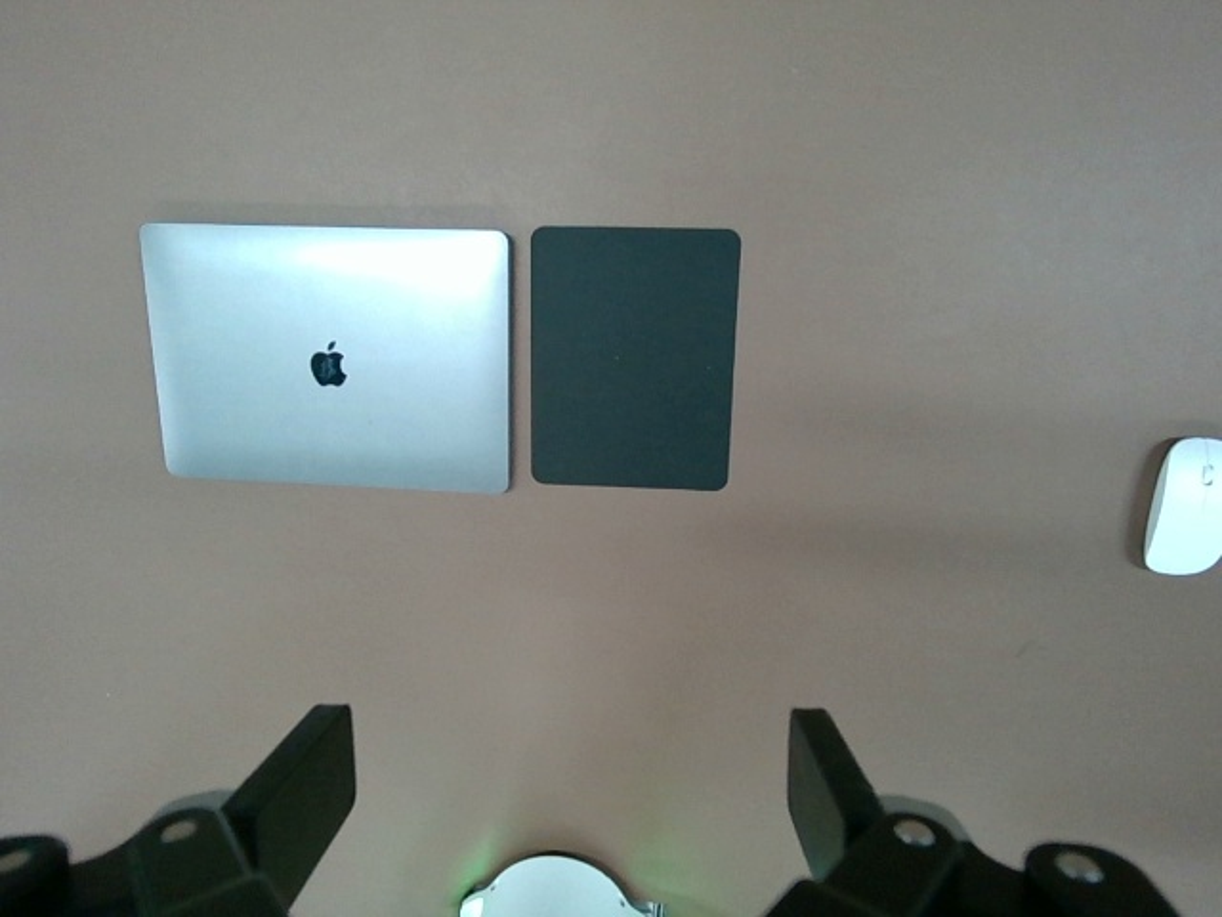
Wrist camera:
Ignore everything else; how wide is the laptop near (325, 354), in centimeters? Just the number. 21.1
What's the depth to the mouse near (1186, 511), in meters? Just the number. 0.573
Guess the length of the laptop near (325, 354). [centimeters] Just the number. 30.4
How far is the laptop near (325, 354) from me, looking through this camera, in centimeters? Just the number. 60.4
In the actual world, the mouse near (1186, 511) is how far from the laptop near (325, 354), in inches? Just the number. 27.4
